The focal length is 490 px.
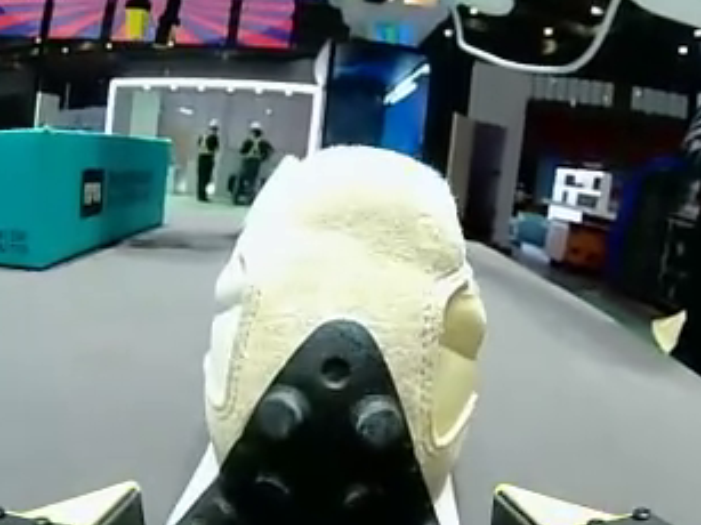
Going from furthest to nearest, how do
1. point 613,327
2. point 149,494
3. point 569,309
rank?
1. point 569,309
2. point 613,327
3. point 149,494

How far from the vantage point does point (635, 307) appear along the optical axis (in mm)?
4230

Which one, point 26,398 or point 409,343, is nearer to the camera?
point 409,343

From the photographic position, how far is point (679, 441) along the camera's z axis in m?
0.228

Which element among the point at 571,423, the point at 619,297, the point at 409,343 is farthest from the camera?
the point at 619,297

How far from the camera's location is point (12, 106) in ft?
15.376

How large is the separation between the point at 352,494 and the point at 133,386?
17.6 centimetres

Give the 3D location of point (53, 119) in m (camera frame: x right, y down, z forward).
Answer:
(-3.557, -1.843, 4.904)

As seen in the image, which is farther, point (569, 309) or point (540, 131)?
point (540, 131)

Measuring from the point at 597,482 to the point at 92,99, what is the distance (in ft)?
20.123

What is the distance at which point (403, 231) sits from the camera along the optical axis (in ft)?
0.352

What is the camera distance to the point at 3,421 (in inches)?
6.68

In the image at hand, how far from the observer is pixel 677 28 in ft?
14.254

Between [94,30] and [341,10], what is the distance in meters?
3.057

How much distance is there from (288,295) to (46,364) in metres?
0.211

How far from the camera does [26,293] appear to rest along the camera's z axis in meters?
0.343

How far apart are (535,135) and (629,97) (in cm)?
146.6

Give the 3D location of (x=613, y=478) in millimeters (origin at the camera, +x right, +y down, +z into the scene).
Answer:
(128, 100, 191)

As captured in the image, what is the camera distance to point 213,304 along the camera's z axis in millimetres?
383

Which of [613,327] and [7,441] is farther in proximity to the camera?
[613,327]

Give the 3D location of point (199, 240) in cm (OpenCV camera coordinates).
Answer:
(-21.0, -3.3, 65.6)

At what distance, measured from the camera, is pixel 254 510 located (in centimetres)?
9.9

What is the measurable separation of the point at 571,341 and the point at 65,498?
0.408 metres
